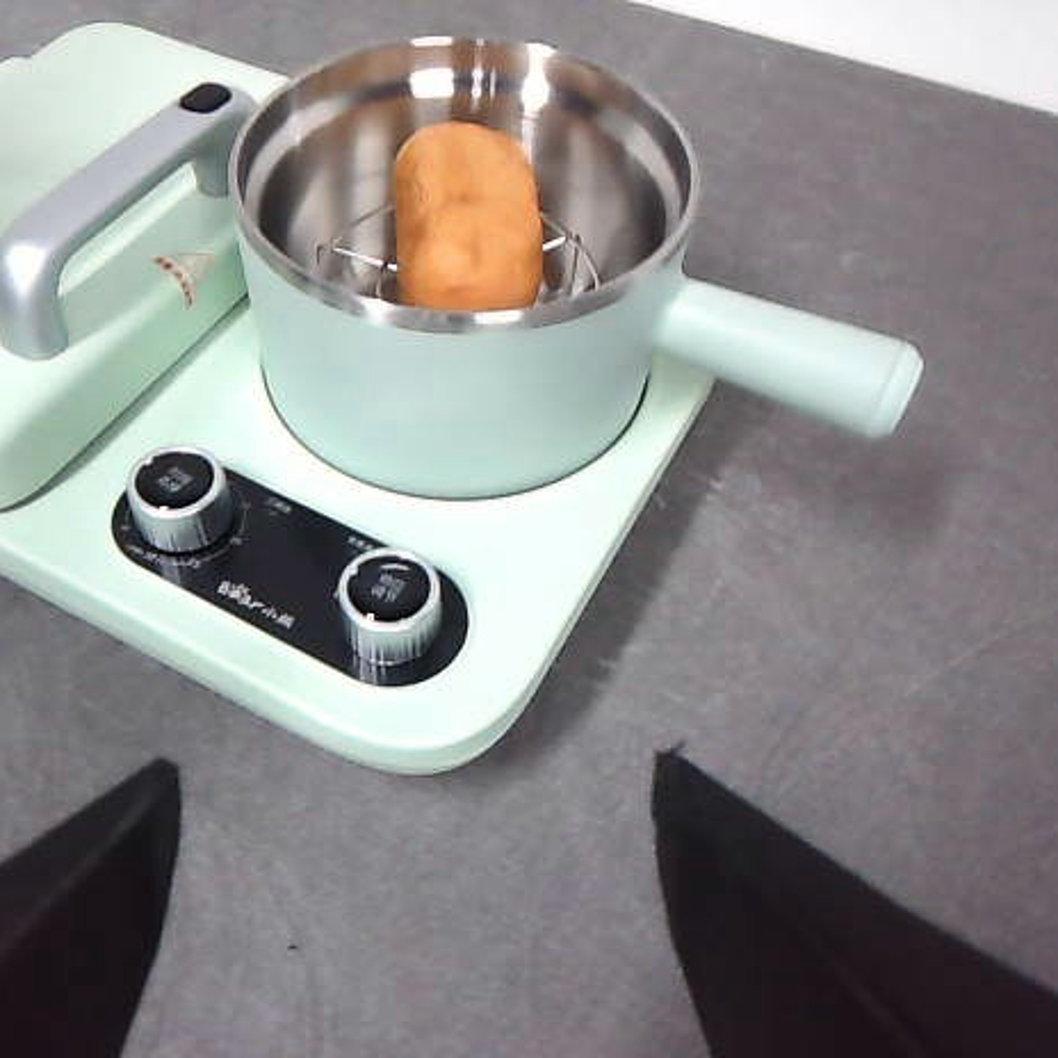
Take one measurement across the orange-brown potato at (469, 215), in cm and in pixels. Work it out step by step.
Physical size ~ 4.9 cm
Opposite edges: (394, 219), (536, 212)
Size in the image = sqrt((536 - 394)**2 + (219 - 212)**2) = 142 px
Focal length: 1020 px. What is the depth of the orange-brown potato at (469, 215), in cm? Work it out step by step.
Distance from the camera = focal length * physical size / size in the image = 1020 * 4.9 / 142 = 35.2 cm
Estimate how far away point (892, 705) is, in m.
0.385
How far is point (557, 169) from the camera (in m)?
0.384
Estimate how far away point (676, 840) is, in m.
0.111
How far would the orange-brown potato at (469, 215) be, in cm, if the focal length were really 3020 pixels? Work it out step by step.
Distance from the camera = focal length * physical size / size in the image = 3020 * 4.9 / 142 = 104.2 cm
